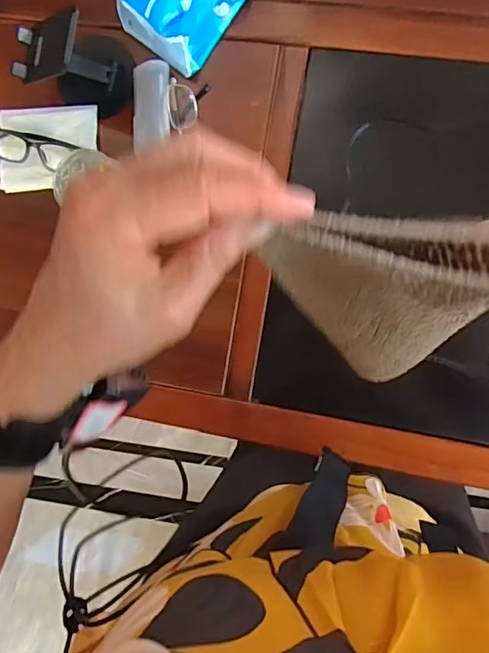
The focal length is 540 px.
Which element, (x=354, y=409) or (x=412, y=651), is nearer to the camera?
(x=412, y=651)

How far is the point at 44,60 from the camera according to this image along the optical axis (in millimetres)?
582

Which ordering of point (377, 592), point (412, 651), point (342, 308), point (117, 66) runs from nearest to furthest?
1. point (412, 651)
2. point (377, 592)
3. point (342, 308)
4. point (117, 66)

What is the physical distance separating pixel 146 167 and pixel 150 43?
0.443 meters

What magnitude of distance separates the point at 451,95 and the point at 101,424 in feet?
2.549

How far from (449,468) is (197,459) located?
0.892m

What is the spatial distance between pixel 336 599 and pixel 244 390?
1.283 feet

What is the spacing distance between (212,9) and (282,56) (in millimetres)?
90

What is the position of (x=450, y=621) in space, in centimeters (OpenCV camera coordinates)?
(8.6, 12.3, 22.5)

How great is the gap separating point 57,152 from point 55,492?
38.90 inches

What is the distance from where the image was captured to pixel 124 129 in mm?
623

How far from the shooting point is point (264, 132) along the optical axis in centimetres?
59.6

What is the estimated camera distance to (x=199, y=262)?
238 millimetres

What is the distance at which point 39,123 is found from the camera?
0.637 m

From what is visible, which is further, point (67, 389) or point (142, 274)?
point (67, 389)

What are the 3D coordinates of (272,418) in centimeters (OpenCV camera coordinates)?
(3.2, 10.4, 60.8)

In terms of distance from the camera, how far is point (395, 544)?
38.5 centimetres

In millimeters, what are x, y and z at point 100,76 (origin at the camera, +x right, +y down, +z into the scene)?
(-160, -278, 594)

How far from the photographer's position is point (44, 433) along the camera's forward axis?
27.4cm

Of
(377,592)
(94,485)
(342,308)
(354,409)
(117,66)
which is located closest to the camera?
(377,592)

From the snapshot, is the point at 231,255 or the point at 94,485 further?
the point at 94,485

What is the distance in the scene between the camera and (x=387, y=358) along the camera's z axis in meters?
0.444

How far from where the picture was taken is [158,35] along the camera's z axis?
1.842 feet
